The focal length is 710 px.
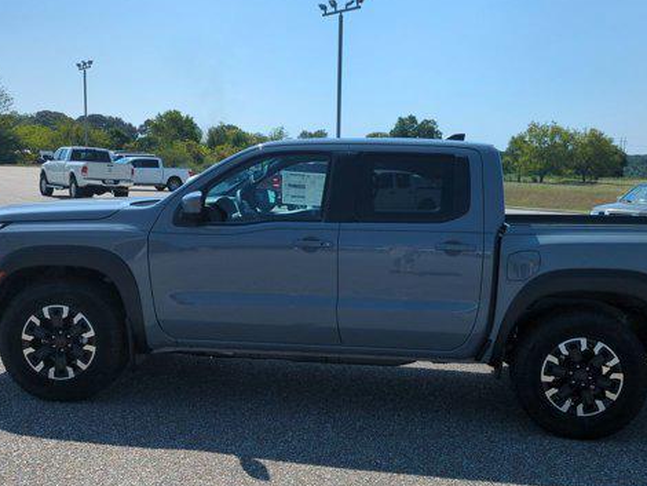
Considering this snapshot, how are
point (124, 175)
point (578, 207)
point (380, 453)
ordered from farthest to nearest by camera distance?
point (578, 207) → point (124, 175) → point (380, 453)

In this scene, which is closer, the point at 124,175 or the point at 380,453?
the point at 380,453

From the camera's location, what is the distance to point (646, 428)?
15.5ft

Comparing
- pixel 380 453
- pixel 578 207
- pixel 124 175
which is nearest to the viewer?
pixel 380 453

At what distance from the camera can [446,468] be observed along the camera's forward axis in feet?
13.1

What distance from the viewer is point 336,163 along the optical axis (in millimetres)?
4803

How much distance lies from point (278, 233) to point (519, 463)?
207 cm

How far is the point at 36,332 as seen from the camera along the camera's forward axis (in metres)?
4.94

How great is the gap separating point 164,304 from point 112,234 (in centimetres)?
60

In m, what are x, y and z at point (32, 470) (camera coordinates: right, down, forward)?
(-1.56, 1.22, 3.86)

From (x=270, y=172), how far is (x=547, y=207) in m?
36.1

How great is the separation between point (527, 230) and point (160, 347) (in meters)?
2.61

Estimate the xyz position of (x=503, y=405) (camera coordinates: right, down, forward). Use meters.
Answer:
(1.32, 1.19, 5.15)

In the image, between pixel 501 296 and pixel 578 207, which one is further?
pixel 578 207

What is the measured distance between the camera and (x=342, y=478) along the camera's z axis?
3826 millimetres

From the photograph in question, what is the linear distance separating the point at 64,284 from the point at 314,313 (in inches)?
68.8

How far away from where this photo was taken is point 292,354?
4790mm

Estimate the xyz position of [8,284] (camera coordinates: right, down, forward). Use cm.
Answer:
(-221, 29, 510)

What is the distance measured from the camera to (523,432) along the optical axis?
4582 mm

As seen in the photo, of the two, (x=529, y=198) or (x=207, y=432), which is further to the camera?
(x=529, y=198)

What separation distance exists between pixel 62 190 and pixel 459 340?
31.1 m

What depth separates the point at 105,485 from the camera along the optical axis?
146 inches

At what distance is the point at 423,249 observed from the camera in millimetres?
4536
